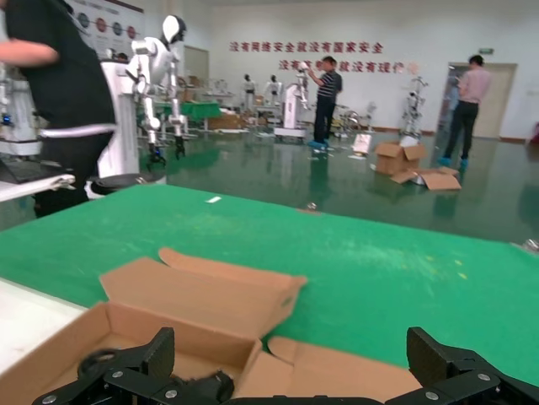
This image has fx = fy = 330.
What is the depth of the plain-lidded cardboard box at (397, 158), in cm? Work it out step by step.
Physical size ≈ 46.3 cm
Edge pixels: (377, 158), (420, 158)
Size in pixels = 420 - 377 = 43 px
Distance = focal length · physical size / size in pixels = 330 · 46.3 / 43 = 355.3 cm
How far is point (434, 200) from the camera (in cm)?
308.1
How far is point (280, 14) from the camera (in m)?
6.201
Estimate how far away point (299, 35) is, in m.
6.202
